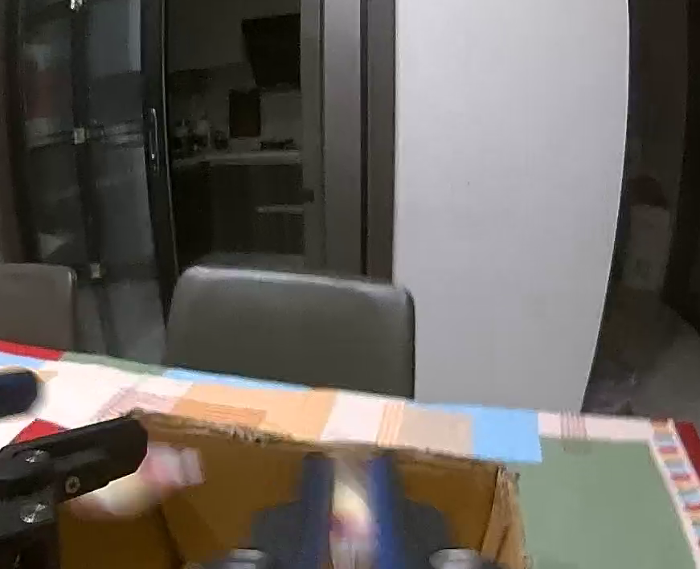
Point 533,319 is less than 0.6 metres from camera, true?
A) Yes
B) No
B)
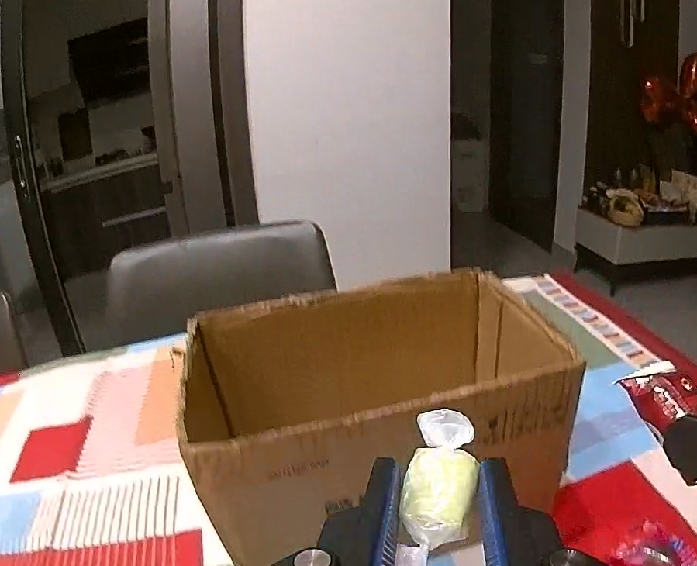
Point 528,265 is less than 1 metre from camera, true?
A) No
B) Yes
A)
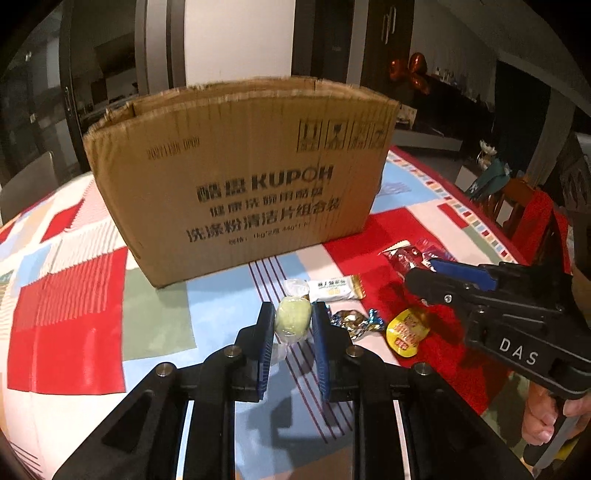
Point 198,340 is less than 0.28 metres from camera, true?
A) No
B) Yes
B)
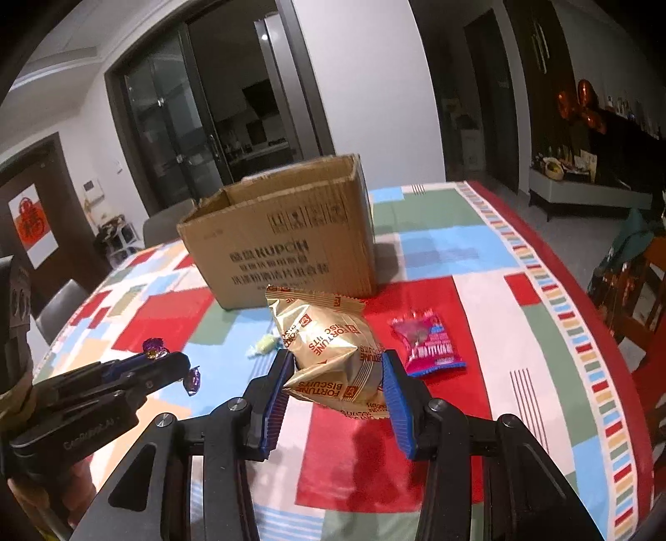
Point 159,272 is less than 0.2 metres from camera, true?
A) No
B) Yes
A)
